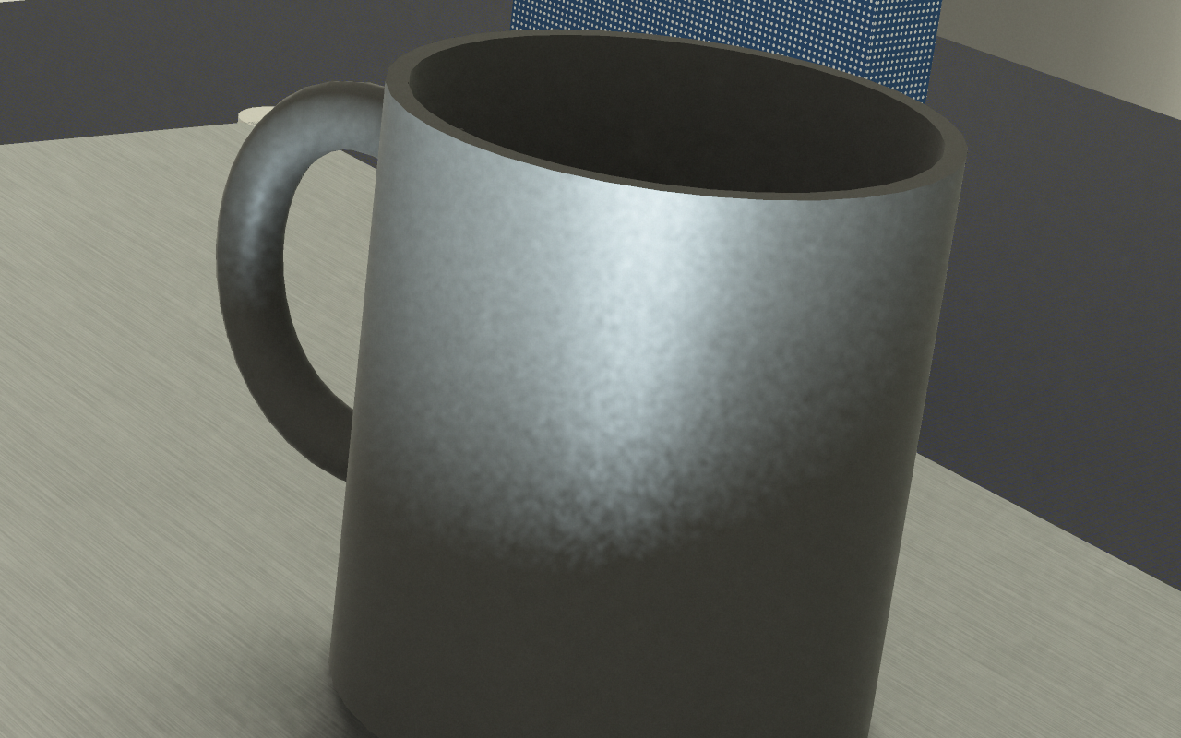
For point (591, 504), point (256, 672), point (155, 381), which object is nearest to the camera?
point (591, 504)

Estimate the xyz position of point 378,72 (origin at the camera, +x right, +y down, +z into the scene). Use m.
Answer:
(-0.405, -0.568, 5.687)

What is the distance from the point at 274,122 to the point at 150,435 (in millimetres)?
80

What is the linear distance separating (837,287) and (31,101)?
4.995 meters

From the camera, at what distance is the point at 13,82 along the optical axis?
5.329 metres

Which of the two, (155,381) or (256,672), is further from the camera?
(155,381)

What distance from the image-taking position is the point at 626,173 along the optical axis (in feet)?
1.418

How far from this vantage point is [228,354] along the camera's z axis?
1.721 ft

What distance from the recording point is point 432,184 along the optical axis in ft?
1.219

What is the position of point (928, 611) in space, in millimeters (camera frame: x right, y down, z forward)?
(52, 37, 457)

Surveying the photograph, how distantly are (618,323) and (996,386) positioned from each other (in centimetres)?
412.6

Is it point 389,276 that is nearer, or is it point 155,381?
point 389,276

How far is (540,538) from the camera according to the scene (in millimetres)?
374

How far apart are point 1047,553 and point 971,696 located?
0.059 m

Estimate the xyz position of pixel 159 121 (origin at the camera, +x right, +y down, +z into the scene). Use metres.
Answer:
(-0.757, -0.435, 5.212)

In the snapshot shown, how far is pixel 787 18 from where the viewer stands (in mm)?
3919

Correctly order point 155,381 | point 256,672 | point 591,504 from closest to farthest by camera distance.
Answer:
point 591,504, point 256,672, point 155,381

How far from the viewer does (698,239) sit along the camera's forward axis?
0.358 metres

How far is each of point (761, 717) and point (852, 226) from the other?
0.221 feet

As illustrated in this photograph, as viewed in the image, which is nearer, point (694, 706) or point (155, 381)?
point (694, 706)

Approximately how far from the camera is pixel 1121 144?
584.2 centimetres

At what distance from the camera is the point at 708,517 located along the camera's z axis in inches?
14.64
